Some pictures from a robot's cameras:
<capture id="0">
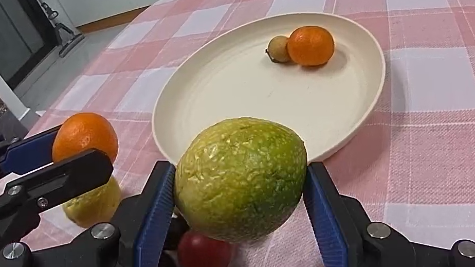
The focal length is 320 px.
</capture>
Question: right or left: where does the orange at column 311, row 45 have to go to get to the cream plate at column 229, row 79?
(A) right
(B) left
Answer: (B) left

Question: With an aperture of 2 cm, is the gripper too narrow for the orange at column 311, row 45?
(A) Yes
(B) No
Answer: (A) Yes

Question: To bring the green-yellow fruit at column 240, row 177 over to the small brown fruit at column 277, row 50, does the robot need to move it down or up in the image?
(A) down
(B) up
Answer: (B) up

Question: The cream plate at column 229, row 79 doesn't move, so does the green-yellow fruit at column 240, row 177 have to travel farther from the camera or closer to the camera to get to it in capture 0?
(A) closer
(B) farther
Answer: (B) farther

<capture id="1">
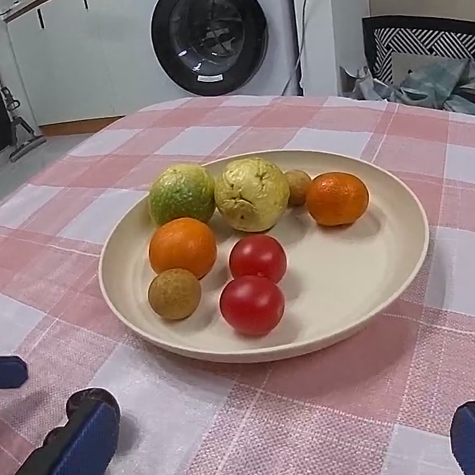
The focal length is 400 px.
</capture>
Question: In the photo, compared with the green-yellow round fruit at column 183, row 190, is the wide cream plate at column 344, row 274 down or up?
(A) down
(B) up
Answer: (A) down

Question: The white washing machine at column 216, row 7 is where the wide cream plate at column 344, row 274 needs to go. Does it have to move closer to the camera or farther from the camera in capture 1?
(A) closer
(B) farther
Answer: (B) farther

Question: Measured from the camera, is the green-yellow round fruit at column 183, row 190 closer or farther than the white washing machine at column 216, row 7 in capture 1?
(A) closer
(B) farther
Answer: (A) closer

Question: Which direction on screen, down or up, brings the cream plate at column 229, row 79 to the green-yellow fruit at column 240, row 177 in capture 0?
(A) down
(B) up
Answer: (A) down

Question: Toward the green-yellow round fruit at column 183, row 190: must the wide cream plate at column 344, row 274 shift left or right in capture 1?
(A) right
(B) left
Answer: (B) left

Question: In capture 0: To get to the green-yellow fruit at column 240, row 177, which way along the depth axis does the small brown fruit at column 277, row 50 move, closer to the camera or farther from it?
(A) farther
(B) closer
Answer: (B) closer

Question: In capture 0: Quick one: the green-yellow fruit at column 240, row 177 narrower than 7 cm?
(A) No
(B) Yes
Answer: (B) Yes

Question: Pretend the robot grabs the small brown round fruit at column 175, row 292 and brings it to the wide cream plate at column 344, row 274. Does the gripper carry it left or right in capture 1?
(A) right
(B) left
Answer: (A) right

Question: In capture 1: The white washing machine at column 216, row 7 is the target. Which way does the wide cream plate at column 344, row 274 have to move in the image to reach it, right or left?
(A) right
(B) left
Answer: (B) left

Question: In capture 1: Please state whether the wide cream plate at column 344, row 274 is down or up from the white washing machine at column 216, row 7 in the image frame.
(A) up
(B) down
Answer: (B) down

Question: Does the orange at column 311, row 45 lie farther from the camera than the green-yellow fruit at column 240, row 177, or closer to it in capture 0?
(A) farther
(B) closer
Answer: (A) farther

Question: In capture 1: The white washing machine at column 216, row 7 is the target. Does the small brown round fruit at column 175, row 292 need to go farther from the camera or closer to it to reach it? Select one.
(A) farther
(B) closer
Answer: (A) farther

